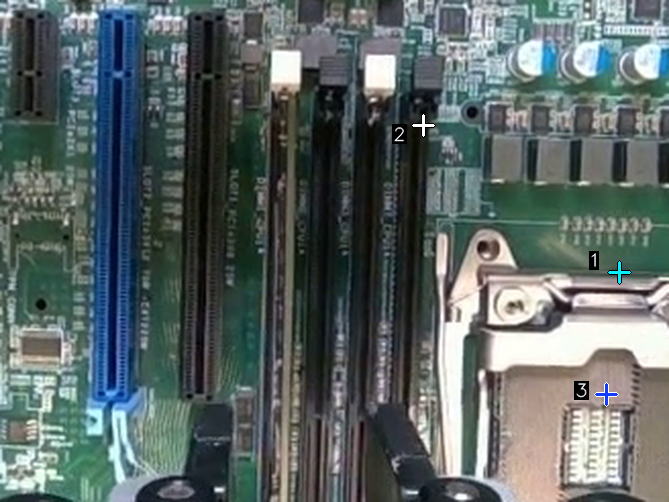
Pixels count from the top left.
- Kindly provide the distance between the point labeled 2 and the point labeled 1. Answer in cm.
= 6.0
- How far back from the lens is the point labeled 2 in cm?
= 18.8
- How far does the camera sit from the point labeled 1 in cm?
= 20.1
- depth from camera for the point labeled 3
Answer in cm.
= 20.2
